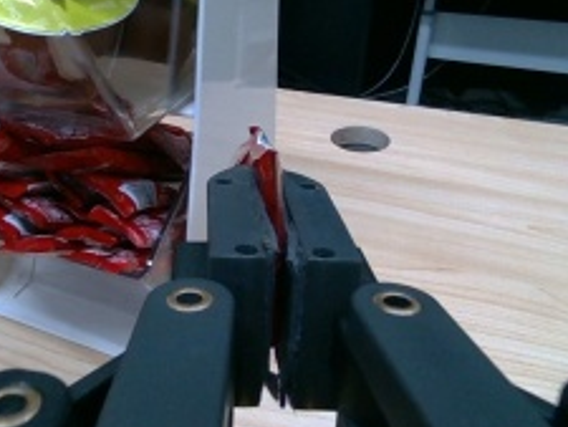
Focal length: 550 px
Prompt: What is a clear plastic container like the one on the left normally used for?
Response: It is used to store items while keeping them visible.

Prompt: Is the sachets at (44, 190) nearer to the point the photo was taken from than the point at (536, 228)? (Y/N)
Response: Y

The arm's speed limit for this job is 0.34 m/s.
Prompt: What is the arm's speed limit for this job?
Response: 0.34 m/s

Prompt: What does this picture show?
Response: A dark gripper holds a small red packet above a light wooden table, with a clear container of similar red packets on the left.

